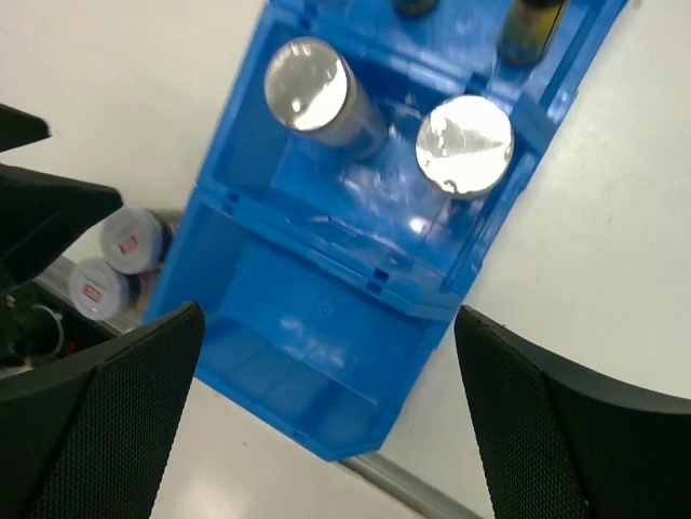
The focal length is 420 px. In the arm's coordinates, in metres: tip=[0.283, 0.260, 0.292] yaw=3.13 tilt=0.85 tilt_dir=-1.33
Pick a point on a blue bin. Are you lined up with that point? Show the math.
Blue bin: at (329, 267)
Spot straight below the gripper: (405, 269)
Error right in the image ≈ -0.054 m
Error up in the image ≈ 0.002 m
Image right, in the arm's axes = (cos(yaw), sin(yaw)) = (cos(3.13), sin(3.13)) = (-1.000, 0.012)
Image up, in the arm's axes = (-sin(yaw), cos(yaw)) = (-0.012, -1.000)
Move = error right * image right + error up * image up = -0.054 * (-1.000, 0.012) + 0.002 * (-0.012, -1.000) = (0.054, -0.003) m
Target = tip + move = (0.283, 0.260) + (0.054, -0.003) = (0.337, 0.257) m
Distance to move = sqrt(0.054^2 + (-0.003)^2) = 0.054 m
Lined up (within 0.02 m)? 0.054 >= 0.02, so no
